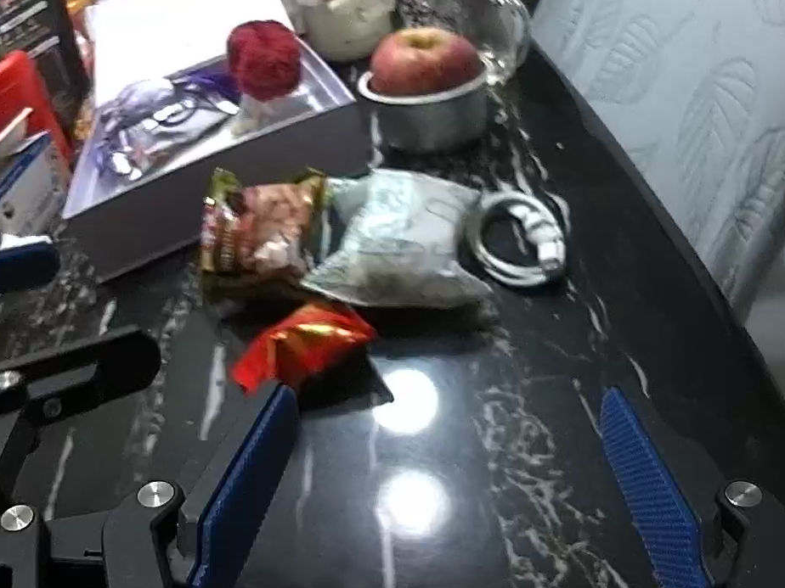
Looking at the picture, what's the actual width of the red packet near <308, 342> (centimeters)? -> I'd say 3.0 centimeters.
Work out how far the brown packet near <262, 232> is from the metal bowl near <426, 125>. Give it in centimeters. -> Looks like 14.2 centimeters.
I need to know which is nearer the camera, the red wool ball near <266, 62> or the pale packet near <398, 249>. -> The pale packet is nearer.
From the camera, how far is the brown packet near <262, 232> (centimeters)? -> That's 25.7 centimeters.
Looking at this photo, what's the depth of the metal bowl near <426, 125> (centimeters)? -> It's 34.6 centimeters away.
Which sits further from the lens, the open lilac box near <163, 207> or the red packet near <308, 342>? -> The open lilac box is further.
